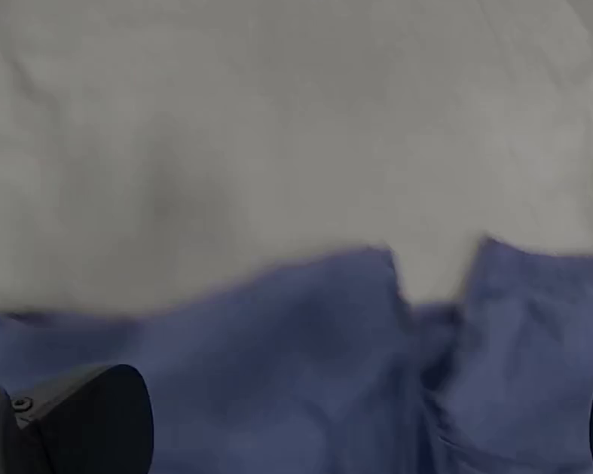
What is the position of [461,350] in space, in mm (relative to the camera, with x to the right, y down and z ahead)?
(92, 68, 229)

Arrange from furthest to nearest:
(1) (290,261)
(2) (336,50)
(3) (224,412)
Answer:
(2) (336,50) → (1) (290,261) → (3) (224,412)

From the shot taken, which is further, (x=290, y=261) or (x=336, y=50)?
(x=336, y=50)

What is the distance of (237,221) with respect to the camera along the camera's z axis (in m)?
0.23

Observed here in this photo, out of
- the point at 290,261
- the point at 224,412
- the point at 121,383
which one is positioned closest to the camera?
the point at 121,383

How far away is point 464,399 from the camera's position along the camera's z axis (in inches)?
8.62

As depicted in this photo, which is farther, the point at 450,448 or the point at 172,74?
the point at 172,74

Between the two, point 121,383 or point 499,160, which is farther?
point 499,160

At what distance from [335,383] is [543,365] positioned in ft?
0.47

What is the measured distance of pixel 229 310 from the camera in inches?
8.17

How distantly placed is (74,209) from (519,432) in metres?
0.28

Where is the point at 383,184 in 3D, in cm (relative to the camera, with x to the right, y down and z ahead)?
(5.4, -3.2, 26.0)

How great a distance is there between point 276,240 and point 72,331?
0.11 m

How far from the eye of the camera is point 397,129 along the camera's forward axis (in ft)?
0.92

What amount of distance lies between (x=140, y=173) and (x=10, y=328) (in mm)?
104

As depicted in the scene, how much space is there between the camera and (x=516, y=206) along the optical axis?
0.938 ft

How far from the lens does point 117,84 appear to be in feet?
0.76

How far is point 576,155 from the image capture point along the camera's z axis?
331 millimetres

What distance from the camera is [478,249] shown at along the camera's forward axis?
10.33 inches

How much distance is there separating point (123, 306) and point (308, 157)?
0.13 metres

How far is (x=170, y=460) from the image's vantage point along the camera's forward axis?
0.568 ft

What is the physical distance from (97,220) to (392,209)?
0.551 feet

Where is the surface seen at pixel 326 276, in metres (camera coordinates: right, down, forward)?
(0.016, 0.021, 0.228)
